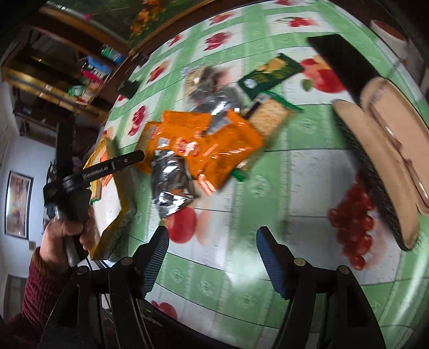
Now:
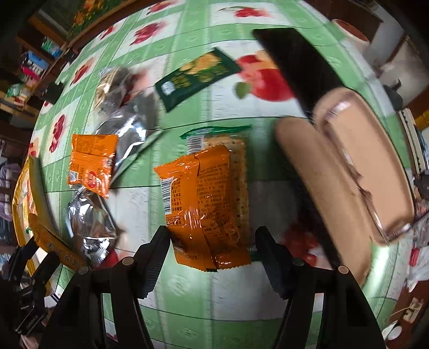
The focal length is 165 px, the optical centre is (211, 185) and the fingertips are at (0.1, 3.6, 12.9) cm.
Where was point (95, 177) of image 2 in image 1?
[186, 144]
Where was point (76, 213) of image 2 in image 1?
[161, 170]
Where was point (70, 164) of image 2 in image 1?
[160, 133]
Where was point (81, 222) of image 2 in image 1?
[164, 179]
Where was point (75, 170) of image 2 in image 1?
[166, 137]
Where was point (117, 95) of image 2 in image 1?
[206, 86]
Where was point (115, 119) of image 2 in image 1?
[208, 102]
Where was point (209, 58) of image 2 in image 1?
[278, 61]
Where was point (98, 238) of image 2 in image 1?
[175, 195]
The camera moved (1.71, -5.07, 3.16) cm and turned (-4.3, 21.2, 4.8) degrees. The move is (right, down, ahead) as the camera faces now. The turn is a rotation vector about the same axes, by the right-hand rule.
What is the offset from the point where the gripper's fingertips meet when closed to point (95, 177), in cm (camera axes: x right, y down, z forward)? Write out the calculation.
Match in image 1: (186, 144)
Lens distortion: noticeable, but triangulation still works here
With the camera's turn undone = (186, 144) rotated by (4.3, -21.2, -4.8) degrees = (110, 129)
Parallax in y = 129 - 177 = -48 px
Pixels from centre = 129 - 185 = -56 px
Depth = (focal length × move down - pixels from centre × move ahead) / parallax = (165 × (-5.07) - (-56) × 3.16) / (-48) = (-836.55 - (-176.96)) / (-48) = -659.59 / (-48) = 13.7 cm
Right of the camera ≈ -11.8 cm
Down from the camera ≈ -0.8 cm
From the fingertips = (right, down, depth) - fingertips = (-11.8, -0.8, 13.7) - (0.1, 3.6, 12.9) = (-11.9, -4.4, 0.8) cm
Between the fingers? no
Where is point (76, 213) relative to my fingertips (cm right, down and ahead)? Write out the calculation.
Match in image 1: (161, 170)
Lens distortion: too large to triangulate
Depth by eye ≈ 14.3 cm
Right of the camera ≈ -15.8 cm
Down from the camera ≈ 3.3 cm
From the fingertips = (right, down, depth) - fingertips = (-15.8, 3.3, 14.3) - (0.1, 3.6, 12.9) = (-15.9, -0.3, 1.4) cm
Between the fingers? no
